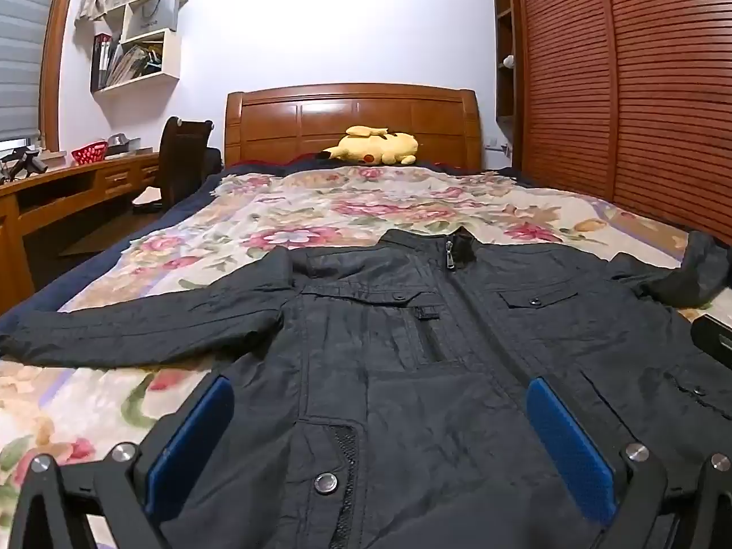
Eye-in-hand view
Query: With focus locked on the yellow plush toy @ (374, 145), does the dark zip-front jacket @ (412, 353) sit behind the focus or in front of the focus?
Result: In front of the focus.
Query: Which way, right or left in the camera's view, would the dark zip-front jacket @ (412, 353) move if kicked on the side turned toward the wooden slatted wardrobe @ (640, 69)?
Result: Left.
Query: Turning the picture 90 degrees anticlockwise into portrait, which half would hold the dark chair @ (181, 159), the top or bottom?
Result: Bottom.
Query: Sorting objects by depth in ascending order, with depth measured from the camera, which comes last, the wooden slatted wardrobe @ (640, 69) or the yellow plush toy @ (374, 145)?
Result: The yellow plush toy.
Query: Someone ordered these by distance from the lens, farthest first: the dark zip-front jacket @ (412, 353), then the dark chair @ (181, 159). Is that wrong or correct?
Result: Wrong.
